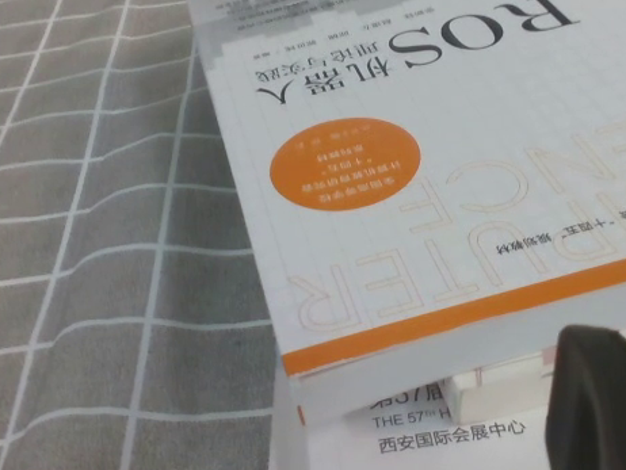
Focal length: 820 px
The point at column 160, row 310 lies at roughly twelve inches from the camera.
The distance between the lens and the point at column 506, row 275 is nine inches.
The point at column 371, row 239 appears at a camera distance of nine inches.
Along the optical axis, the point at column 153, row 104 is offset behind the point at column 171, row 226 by three inches.
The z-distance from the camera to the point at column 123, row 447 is ten inches.
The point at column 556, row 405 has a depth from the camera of five inches.
